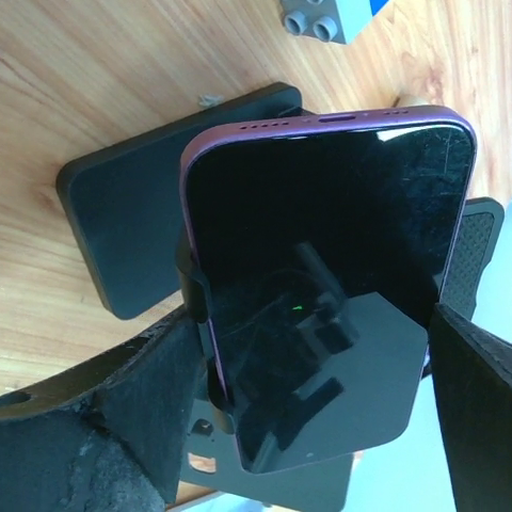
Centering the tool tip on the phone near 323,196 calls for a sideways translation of 0.2 cm to the right.
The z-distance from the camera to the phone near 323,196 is 10.8 cm.
